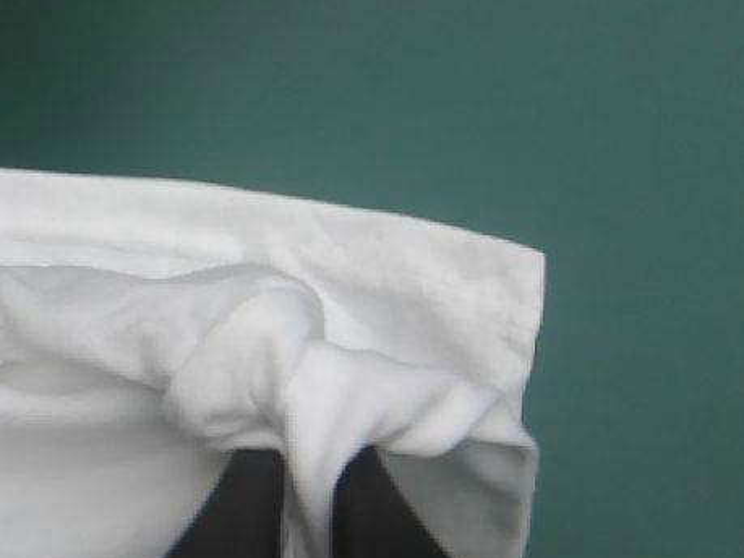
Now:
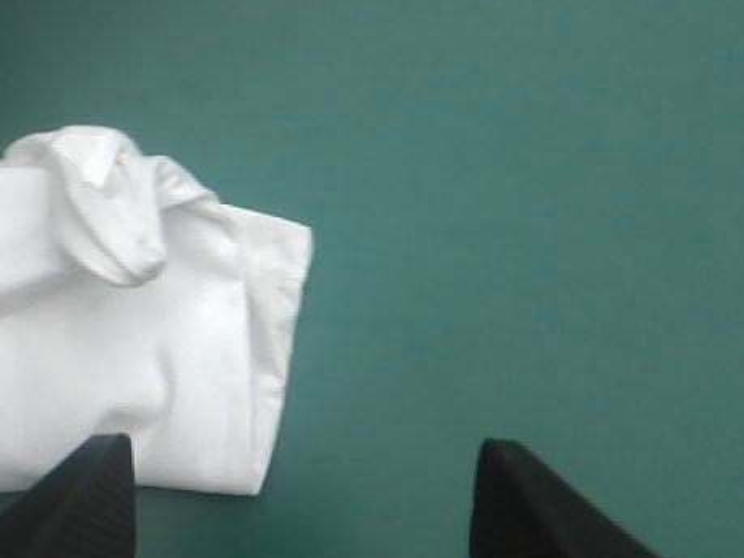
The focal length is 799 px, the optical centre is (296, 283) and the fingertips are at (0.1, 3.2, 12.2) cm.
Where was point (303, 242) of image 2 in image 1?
[536, 275]
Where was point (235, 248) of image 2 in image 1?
[441, 282]
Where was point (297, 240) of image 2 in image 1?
[527, 272]
